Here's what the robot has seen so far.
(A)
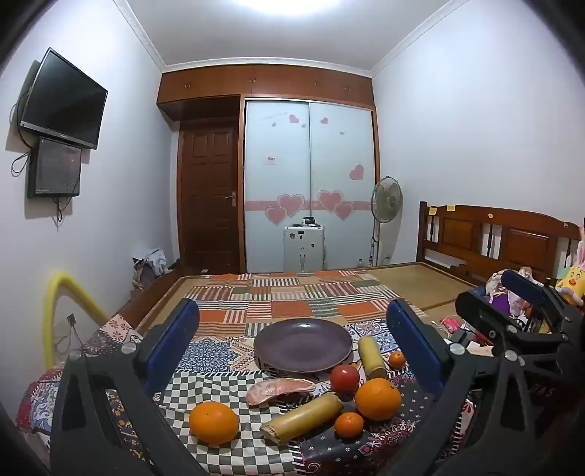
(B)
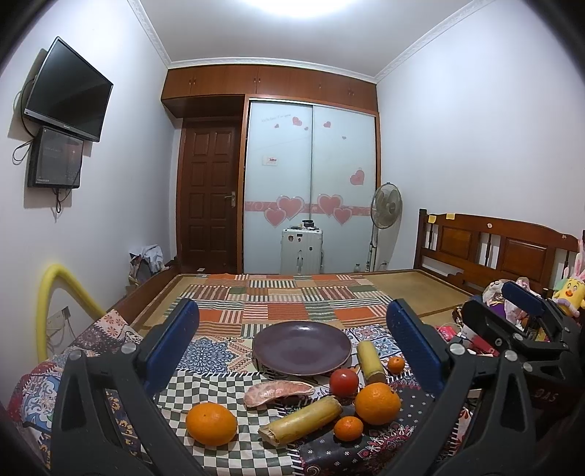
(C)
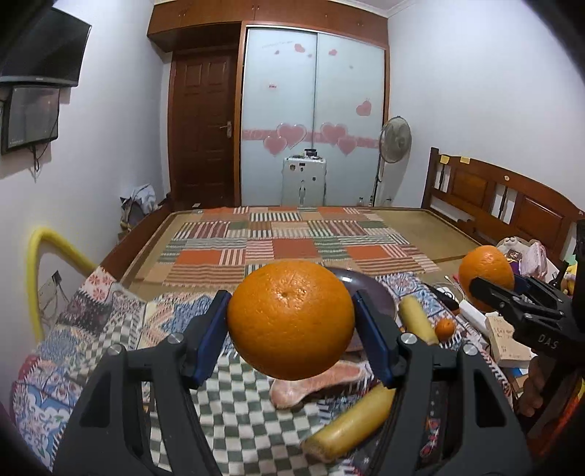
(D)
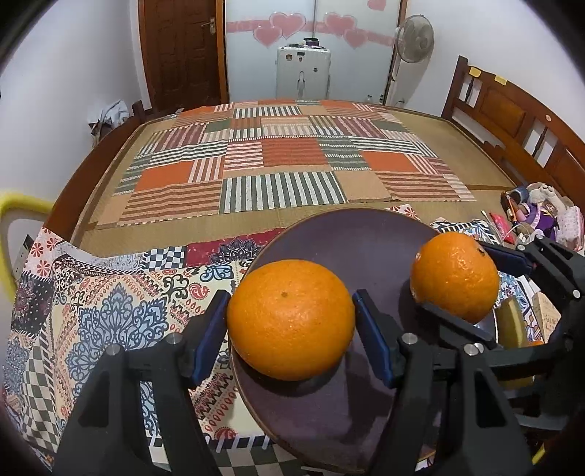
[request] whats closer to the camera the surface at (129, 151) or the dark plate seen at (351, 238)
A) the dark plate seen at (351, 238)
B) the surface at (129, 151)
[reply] A)
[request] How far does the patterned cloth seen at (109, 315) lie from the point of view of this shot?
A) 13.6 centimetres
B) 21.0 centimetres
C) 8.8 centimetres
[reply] A)
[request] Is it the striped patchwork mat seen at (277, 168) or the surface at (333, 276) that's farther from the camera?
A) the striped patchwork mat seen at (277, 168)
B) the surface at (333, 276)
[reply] A)
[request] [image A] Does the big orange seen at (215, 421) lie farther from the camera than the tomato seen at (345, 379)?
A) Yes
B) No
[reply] B)
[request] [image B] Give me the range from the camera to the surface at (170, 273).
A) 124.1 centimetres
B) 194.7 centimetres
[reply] A)
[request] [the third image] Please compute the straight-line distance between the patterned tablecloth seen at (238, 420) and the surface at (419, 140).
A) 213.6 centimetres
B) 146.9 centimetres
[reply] A)
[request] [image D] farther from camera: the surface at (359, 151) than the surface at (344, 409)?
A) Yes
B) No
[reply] A)
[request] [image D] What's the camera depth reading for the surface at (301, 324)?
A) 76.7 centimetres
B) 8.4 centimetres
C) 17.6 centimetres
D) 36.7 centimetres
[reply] B)
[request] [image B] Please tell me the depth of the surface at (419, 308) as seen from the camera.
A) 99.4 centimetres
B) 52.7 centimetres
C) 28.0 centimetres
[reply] A)
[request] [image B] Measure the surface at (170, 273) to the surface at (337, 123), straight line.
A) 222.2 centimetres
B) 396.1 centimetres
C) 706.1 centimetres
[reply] A)
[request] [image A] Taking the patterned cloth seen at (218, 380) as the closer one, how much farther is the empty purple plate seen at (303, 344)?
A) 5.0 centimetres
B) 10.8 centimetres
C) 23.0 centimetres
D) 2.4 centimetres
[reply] B)
